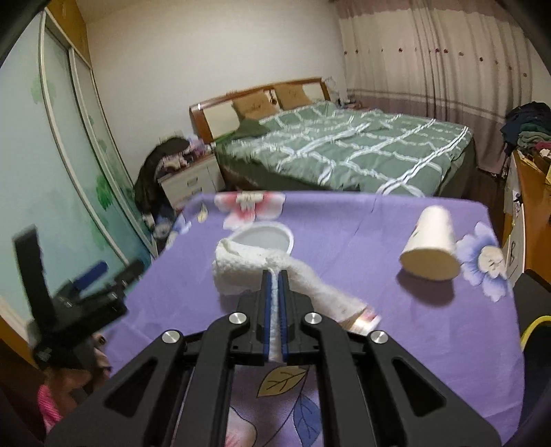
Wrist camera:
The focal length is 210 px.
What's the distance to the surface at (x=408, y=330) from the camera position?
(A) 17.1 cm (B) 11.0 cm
(A) 17.1 cm
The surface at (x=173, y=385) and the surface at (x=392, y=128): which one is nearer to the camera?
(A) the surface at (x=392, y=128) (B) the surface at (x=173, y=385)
(B) the surface at (x=173, y=385)
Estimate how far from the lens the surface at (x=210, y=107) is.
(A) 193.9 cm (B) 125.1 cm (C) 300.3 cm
(A) 193.9 cm
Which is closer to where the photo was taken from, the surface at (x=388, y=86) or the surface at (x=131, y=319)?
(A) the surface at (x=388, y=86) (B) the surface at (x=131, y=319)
(B) the surface at (x=131, y=319)
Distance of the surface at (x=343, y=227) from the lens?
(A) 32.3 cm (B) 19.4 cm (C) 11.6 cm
(A) 32.3 cm
